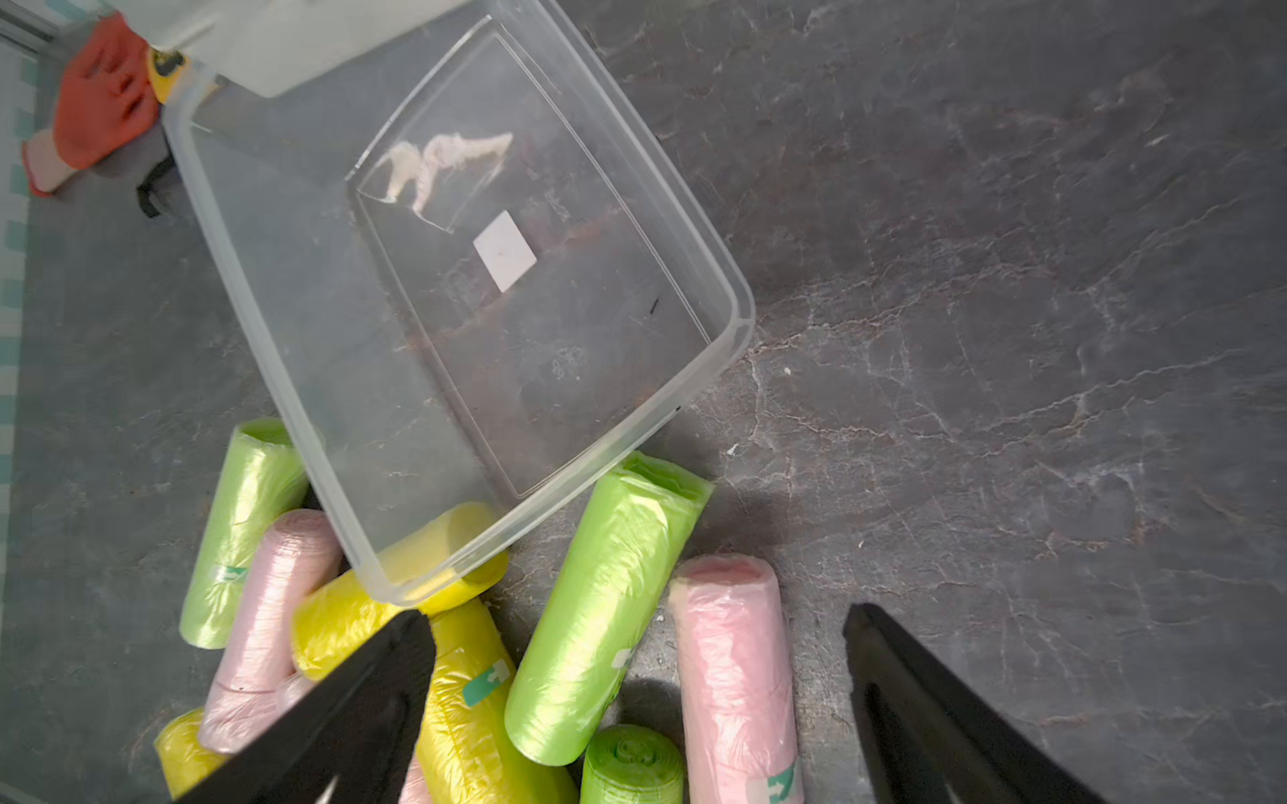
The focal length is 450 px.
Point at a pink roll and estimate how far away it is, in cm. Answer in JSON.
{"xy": [726, 601], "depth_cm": 19.4}
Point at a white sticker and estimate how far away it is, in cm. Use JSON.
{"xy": [507, 255], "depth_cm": 28.8}
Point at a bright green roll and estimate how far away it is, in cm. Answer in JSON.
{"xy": [632, 758], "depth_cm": 22.4}
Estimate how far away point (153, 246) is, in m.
0.410
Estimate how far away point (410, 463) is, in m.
0.306
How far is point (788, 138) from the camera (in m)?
0.241
